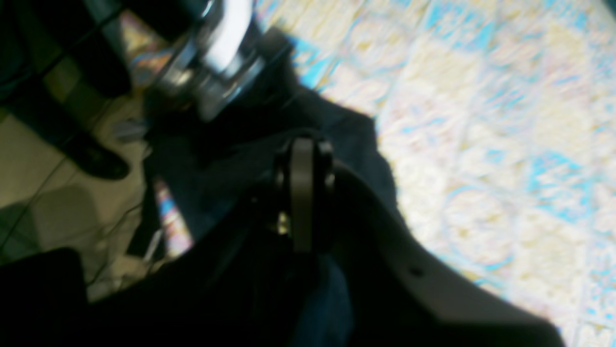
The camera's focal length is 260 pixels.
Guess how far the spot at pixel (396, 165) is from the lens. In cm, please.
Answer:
About 28.0 cm.
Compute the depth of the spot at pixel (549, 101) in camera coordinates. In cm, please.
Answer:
About 35.1 cm.
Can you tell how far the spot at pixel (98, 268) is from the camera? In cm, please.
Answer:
About 87.7 cm.
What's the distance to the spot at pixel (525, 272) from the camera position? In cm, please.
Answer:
About 26.2 cm.
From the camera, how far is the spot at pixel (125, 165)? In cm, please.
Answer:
About 98.4 cm.
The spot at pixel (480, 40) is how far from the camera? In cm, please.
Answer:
About 36.9 cm.
